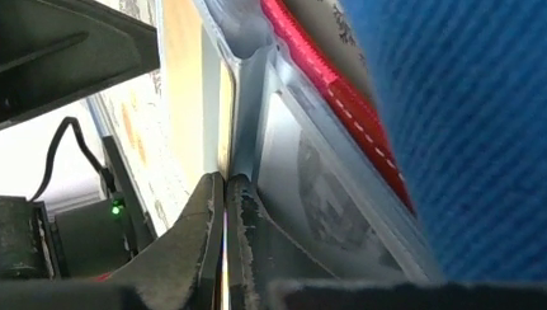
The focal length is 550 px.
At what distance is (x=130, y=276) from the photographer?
0.08 m

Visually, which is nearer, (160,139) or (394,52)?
(394,52)

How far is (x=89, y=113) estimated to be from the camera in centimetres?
57.7

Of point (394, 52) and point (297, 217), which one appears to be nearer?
point (394, 52)

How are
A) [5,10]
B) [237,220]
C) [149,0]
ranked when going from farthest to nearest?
[149,0], [5,10], [237,220]

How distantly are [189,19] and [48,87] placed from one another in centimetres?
11.6

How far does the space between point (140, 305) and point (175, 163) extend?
256mm

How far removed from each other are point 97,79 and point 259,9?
0.12 meters

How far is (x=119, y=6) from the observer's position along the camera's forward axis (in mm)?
327

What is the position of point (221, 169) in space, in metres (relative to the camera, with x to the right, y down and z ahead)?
(-0.014, 0.004, 0.143)

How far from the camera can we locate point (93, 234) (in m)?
0.44

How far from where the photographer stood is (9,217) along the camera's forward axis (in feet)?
1.38

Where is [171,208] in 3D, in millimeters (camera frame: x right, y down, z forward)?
(-62, 32, 331)

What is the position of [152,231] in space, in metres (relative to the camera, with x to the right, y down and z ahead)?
(-0.096, 0.060, 0.434)

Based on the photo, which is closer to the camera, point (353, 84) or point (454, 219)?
point (454, 219)

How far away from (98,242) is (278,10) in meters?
0.37

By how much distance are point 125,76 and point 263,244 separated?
0.502 feet

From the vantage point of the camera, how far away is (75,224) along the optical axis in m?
0.45

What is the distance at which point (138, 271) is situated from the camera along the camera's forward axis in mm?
82

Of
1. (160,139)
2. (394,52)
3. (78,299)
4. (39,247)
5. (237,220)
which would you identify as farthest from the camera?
(39,247)

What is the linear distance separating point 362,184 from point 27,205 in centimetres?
40.4

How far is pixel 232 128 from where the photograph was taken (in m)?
0.13

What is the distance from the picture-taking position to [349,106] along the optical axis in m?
0.10
